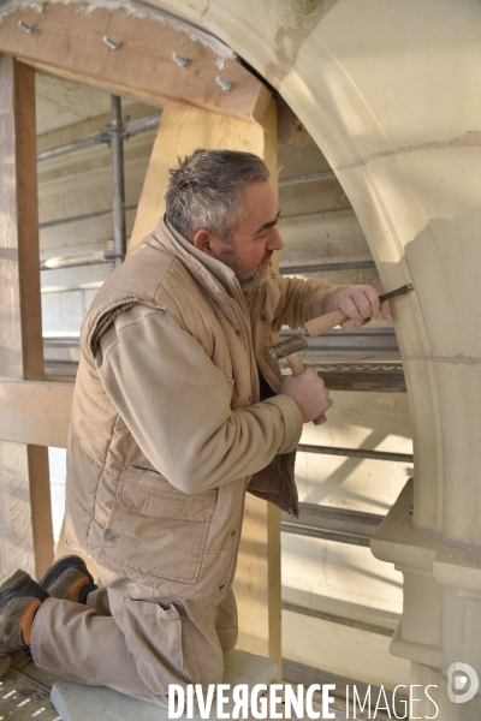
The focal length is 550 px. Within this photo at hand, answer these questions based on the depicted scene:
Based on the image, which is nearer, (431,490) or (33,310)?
(431,490)

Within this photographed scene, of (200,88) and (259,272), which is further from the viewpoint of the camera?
(200,88)

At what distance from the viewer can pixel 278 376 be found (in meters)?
1.86

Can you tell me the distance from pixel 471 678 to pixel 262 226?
1.47 meters

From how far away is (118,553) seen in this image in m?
1.56

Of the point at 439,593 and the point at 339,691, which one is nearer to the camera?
the point at 439,593

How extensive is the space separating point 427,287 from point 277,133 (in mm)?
1114

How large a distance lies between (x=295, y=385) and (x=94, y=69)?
5.46 ft

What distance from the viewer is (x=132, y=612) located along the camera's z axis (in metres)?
1.61

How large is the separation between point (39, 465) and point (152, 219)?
4.52 ft

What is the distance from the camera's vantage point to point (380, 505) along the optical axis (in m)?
3.62

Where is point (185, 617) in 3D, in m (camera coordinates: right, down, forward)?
(-0.16, 0.74, 1.58)

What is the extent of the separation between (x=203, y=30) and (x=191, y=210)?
98 cm

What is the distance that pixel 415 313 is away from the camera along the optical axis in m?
1.65

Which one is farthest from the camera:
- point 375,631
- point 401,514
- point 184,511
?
point 375,631

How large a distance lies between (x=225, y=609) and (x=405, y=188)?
4.86 feet

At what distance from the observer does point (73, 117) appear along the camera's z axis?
14.3 ft

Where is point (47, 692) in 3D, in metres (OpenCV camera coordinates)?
(-0.62, 1.06, 1.76)

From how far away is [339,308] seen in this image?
72.9 inches

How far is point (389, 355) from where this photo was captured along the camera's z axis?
9.84ft

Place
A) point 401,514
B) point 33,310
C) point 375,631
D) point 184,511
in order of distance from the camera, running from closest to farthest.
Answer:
point 184,511 → point 401,514 → point 33,310 → point 375,631

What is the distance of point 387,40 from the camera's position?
5.06ft

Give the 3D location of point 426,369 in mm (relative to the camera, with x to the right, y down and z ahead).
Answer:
(560, 27, 1659)
